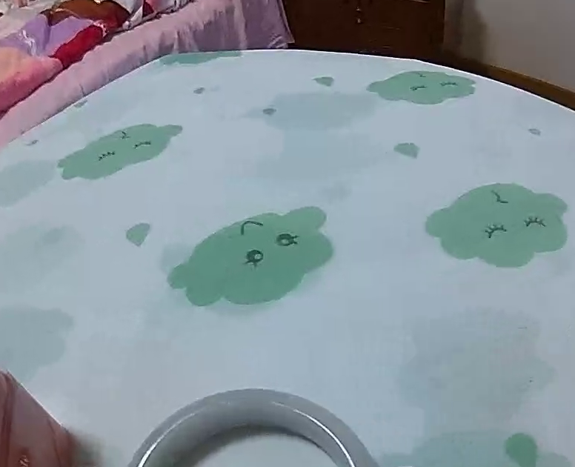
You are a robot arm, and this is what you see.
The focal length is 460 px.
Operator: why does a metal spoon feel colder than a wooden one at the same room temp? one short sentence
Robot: Metal conducts heat away from your hand faster than wood does.
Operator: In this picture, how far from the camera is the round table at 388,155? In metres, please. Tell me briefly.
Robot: That's 0.216 meters.
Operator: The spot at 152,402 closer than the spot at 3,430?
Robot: no
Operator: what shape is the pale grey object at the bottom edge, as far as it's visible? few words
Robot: Curved, like a ring
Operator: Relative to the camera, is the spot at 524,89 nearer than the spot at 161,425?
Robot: no
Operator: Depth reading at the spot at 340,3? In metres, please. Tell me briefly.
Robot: The depth is 1.315 meters.
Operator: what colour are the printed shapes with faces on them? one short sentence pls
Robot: The printed shapes with faces are green.
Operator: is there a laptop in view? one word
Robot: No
